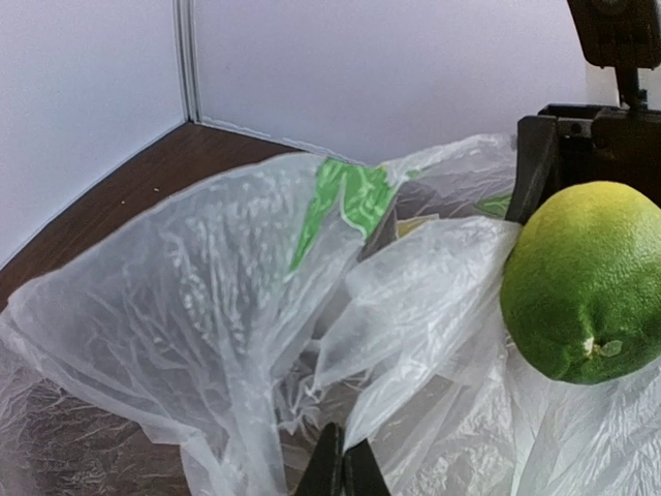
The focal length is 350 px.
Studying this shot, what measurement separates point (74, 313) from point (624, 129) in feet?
1.639

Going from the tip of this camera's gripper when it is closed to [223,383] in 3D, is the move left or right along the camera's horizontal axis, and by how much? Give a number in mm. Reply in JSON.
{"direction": "left", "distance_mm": 108}

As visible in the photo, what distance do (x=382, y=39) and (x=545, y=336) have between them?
0.541 m

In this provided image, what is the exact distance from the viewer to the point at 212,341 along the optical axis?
1.058 feet

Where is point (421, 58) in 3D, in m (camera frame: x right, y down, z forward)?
(0.131, -0.317, 0.478)

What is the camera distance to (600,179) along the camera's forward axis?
13.2 centimetres

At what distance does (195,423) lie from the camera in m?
0.268

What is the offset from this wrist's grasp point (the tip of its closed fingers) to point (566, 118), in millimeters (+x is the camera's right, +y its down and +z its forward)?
(110, -122, 43)

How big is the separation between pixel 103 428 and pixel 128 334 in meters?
0.106

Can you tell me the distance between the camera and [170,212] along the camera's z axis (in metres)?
0.456

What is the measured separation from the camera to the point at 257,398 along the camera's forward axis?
0.290 m

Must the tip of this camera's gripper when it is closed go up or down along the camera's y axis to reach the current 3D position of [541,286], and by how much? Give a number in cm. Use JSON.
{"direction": "up", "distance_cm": 4.5}

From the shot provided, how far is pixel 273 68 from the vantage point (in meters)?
0.584

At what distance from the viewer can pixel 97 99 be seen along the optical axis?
46.3cm

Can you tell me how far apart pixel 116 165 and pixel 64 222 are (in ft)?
0.532

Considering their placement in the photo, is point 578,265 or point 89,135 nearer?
point 578,265

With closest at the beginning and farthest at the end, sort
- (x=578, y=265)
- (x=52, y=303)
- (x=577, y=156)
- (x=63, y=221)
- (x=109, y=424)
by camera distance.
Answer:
(x=578, y=265)
(x=577, y=156)
(x=109, y=424)
(x=52, y=303)
(x=63, y=221)

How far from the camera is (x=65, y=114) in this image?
412 millimetres

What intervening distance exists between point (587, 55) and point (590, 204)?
0.072 m

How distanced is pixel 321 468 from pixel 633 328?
91mm

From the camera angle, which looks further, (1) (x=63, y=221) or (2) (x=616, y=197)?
(1) (x=63, y=221)

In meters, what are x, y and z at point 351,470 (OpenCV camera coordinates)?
(0.003, 0.047, 0.068)

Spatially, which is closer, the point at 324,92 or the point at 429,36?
the point at 429,36

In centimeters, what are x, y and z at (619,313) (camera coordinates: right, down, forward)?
(7.6, 1.5, 7.3)

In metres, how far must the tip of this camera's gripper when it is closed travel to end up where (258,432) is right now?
0.213

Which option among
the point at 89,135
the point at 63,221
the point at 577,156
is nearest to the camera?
the point at 577,156

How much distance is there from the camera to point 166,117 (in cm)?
64.5
